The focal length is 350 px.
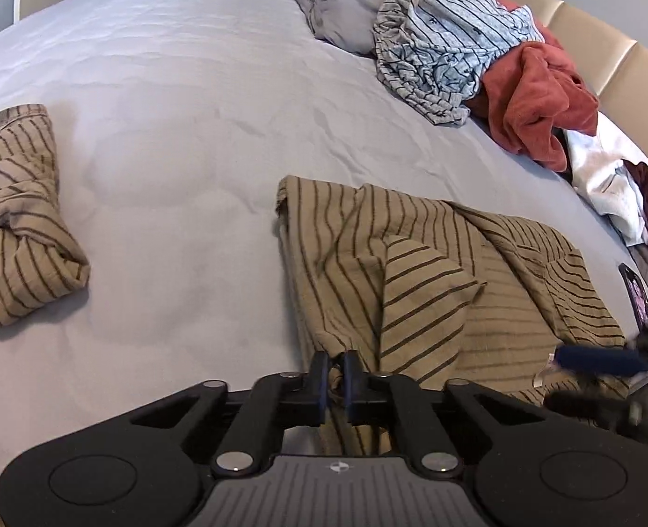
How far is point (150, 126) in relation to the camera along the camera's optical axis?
0.31m

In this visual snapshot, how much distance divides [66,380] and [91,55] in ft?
1.71

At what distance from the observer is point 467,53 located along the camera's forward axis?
54.5cm

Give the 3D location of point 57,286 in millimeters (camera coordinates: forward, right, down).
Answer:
(161, -158, 12)

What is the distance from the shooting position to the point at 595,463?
4.2 centimetres

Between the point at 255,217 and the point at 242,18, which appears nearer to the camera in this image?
the point at 255,217

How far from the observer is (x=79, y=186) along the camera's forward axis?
23.6cm

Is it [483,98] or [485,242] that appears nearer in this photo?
[485,242]

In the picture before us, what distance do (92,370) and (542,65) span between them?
2.600 ft

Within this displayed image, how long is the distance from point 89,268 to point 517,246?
1.150ft

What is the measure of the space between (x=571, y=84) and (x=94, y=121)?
85.8 cm

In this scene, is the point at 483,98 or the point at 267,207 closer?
the point at 267,207

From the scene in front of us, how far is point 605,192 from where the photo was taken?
53.5cm

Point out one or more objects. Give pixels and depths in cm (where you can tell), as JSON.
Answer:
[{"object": "rust-red garment", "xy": [538, 99], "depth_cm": 48.6}, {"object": "grey striped shirt", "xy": [440, 57], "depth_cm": 55.5}, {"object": "grey bed", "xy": [173, 81], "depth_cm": 38.2}, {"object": "beige headboard", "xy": [641, 67]}, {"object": "phone", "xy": [636, 291], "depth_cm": 42.8}]

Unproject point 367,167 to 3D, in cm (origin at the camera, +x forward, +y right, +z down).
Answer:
(36.6, 4.7, -10.4)

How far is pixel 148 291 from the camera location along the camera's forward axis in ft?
0.67

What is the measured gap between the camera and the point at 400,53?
1.853ft

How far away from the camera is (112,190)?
24.4cm
